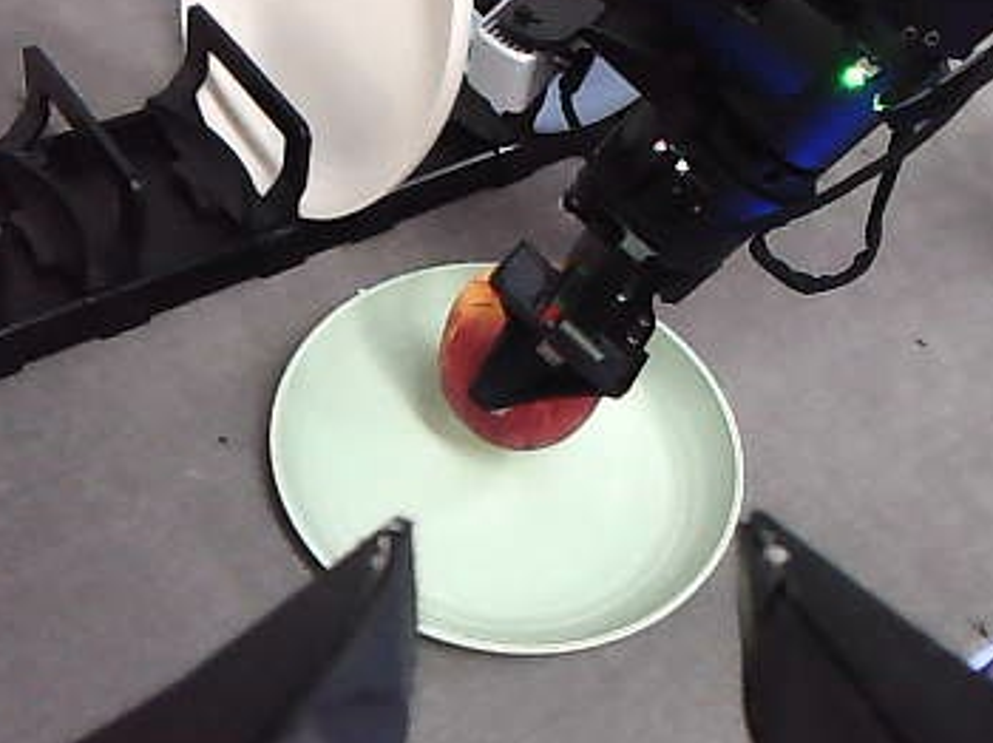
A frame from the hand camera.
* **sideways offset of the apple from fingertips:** Left: 0.6 in.
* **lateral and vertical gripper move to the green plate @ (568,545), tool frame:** Left: 0.2 in, then down: 8.3 in.
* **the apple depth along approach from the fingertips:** 13.8 in.
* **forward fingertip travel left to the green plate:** 13.8 in.
